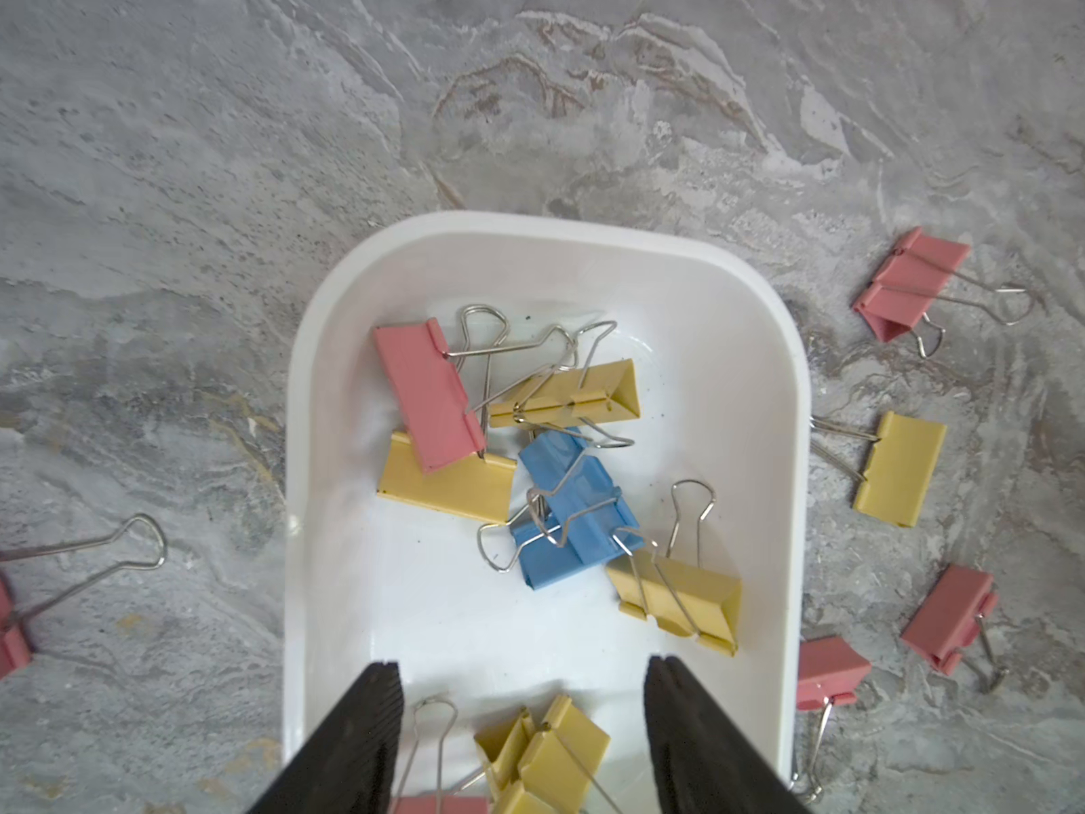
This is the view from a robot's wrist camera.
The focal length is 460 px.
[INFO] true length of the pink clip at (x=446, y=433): 0.049 meters.
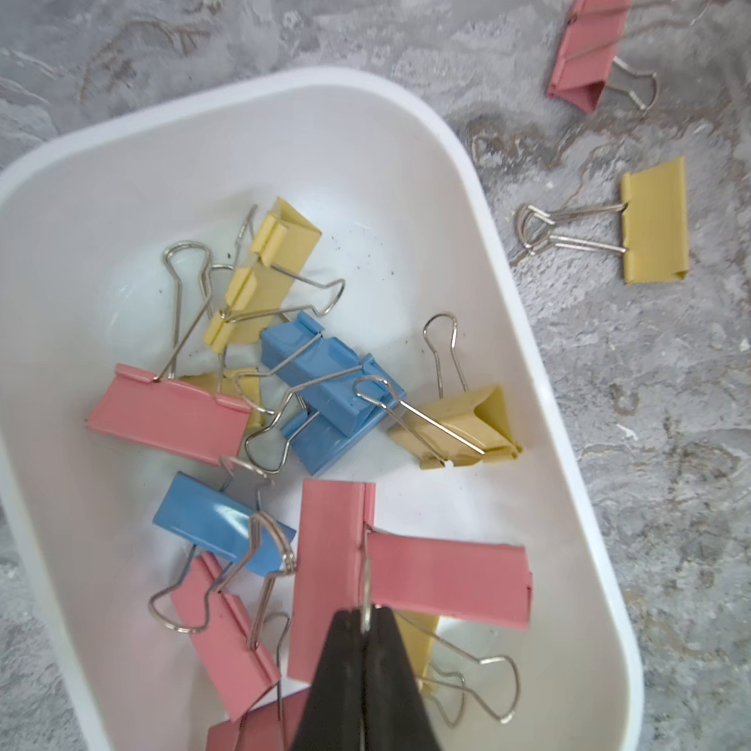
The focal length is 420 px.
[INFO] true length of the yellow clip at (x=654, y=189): 0.051 meters.
